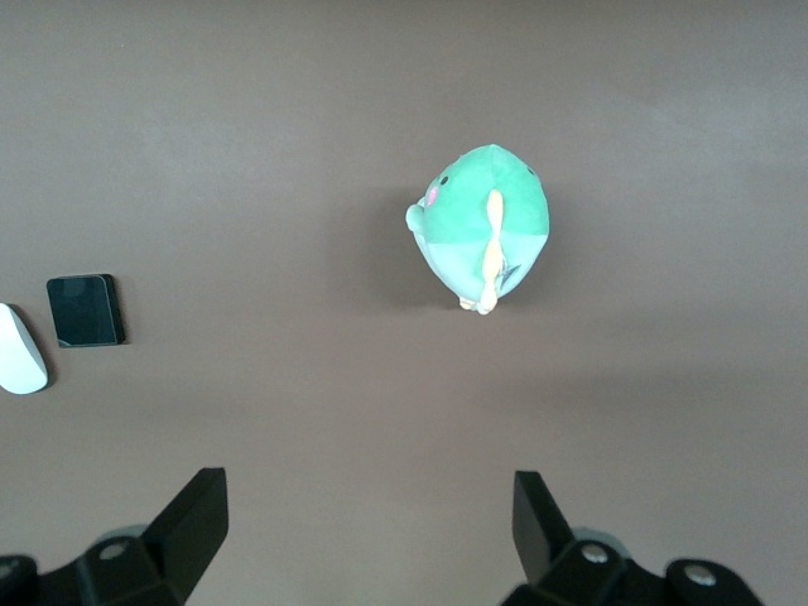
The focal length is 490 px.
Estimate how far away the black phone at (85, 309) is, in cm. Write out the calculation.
Physical size ≈ 8.5 cm
Opposite edges: (78, 275), (93, 346)
Size in the image = √((93 - 78)² + (346 - 275)²) = 73 px
Depth = focal length × physical size / size in the image = 490 × 8.5 / 73 = 57.1 cm
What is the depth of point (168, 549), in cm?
11.4
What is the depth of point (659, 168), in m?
0.53
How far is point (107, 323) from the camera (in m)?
0.57
